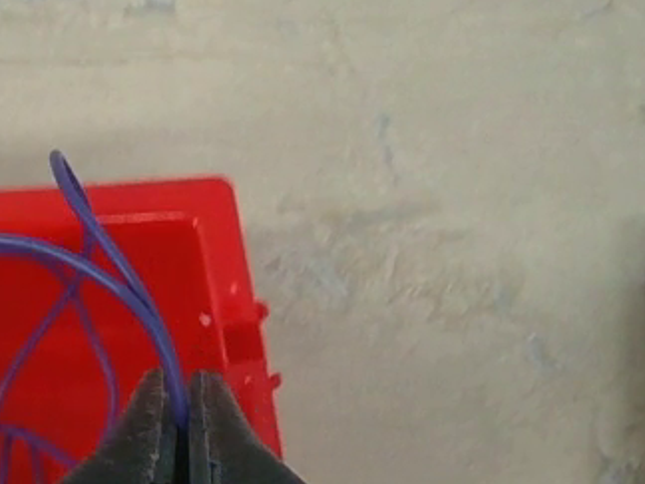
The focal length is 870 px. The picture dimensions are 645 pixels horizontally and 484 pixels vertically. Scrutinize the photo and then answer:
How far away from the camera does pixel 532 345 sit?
0.28 m

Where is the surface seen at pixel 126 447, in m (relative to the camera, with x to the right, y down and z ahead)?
(-0.024, 0.025, 0.102)

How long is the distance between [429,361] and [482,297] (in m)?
0.03

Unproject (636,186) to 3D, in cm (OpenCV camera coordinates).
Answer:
(10.3, -1.8, 31.1)

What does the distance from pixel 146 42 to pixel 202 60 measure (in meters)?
0.02

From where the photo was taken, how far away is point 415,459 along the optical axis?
25.0 cm

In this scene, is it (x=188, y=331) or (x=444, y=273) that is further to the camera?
(x=444, y=273)

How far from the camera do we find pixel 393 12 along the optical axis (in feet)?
1.00

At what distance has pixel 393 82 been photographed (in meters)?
0.29

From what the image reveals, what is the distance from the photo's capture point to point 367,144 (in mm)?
283

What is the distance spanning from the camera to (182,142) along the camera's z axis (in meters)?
0.26

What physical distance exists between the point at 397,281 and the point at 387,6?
99 millimetres

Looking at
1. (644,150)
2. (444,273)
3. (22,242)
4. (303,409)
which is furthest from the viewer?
(644,150)

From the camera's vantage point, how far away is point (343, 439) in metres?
0.24

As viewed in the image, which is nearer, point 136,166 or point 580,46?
point 136,166

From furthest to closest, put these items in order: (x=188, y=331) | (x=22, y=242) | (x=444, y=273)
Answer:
(x=444, y=273)
(x=188, y=331)
(x=22, y=242)

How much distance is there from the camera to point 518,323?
0.909 feet

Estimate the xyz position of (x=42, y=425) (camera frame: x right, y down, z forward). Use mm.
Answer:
(-73, 48, 215)

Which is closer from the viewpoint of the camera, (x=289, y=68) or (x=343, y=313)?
(x=343, y=313)

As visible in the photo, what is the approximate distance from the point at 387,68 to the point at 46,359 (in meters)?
0.15

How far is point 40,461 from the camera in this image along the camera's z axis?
8.40 inches

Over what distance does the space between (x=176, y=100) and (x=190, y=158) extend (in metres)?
0.02

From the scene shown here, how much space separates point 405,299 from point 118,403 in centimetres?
9.3
